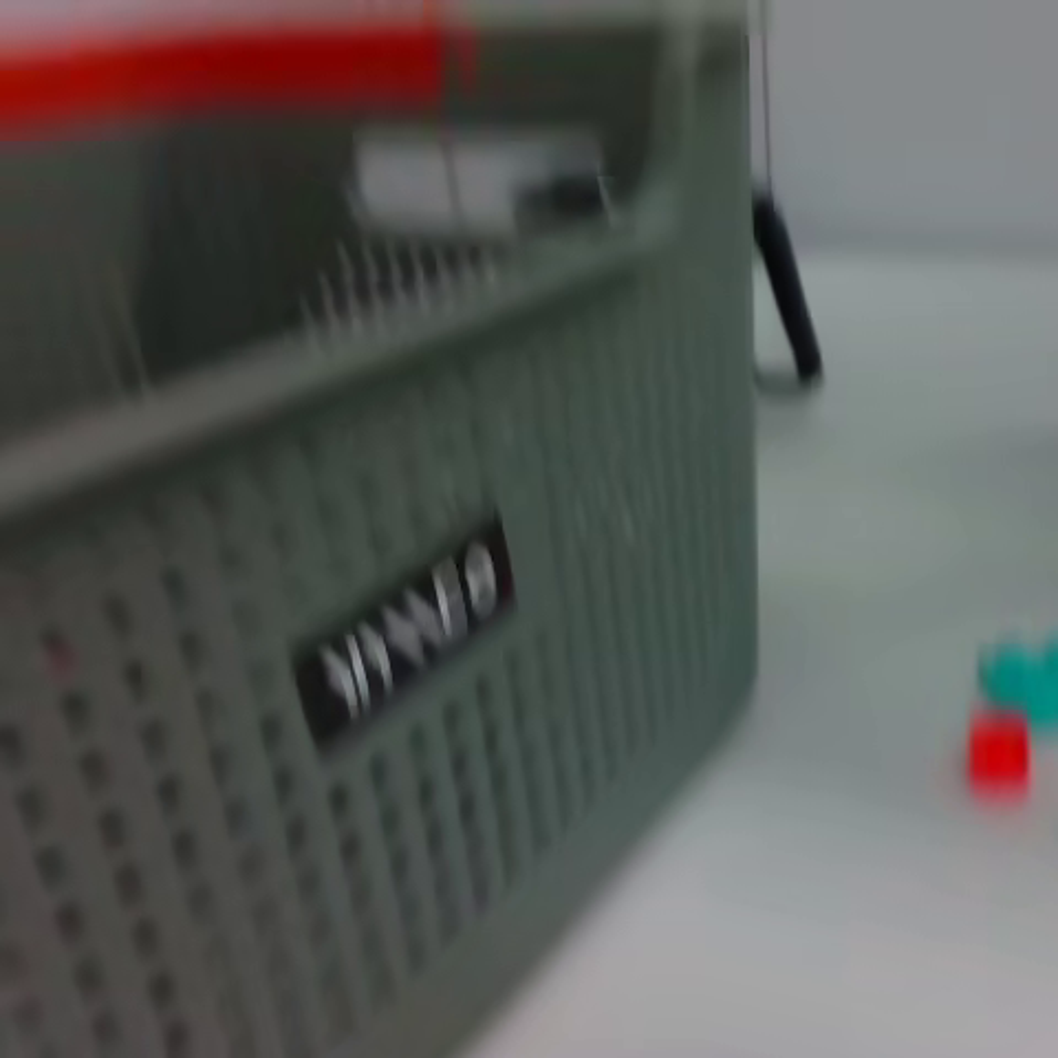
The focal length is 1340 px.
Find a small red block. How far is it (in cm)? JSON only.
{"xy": [997, 732], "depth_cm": 37.2}
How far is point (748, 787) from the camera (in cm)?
38.0
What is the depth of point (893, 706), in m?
0.41
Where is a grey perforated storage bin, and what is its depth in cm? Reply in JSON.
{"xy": [508, 439], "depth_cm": 27.0}
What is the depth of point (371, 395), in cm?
23.4
